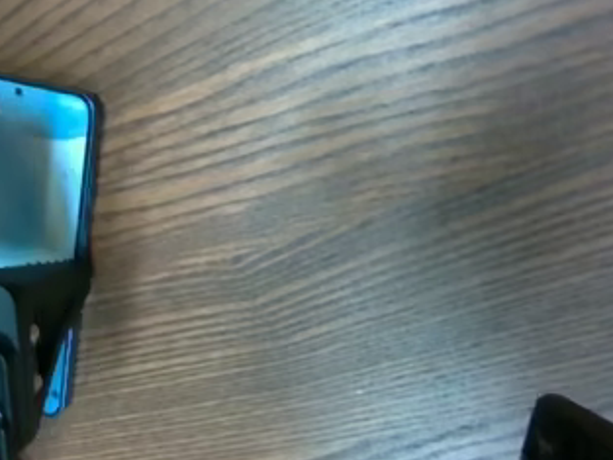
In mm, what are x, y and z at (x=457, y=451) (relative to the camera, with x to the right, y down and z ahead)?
(58, 87, 266)

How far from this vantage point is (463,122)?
23.2 cm

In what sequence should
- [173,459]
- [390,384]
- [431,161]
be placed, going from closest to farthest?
[431,161] → [390,384] → [173,459]

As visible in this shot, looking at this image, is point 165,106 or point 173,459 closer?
point 165,106

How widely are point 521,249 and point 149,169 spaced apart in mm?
147

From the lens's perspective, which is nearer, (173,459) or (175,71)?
(175,71)

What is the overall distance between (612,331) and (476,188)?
68 millimetres

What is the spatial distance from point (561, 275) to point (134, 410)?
0.192 m

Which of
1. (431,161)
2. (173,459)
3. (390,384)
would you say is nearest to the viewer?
(431,161)

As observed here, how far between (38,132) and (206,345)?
0.387ft

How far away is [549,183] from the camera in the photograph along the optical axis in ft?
0.762

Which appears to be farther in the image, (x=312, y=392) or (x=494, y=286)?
(x=312, y=392)

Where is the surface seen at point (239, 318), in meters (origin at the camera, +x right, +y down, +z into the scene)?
(-0.029, 0.037, 0.271)

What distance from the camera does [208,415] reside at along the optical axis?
28.7cm

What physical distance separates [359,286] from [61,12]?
0.548 ft

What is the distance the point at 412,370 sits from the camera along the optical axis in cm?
26.1

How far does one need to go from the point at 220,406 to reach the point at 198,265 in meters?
0.066

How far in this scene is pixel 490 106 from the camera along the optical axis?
0.229m

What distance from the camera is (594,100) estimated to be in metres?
0.222

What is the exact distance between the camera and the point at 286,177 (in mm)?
251

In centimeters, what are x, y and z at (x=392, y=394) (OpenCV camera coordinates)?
(3.3, 6.6, 26.6)

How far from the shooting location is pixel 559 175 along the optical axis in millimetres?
231

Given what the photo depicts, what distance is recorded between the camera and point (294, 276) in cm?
26.1
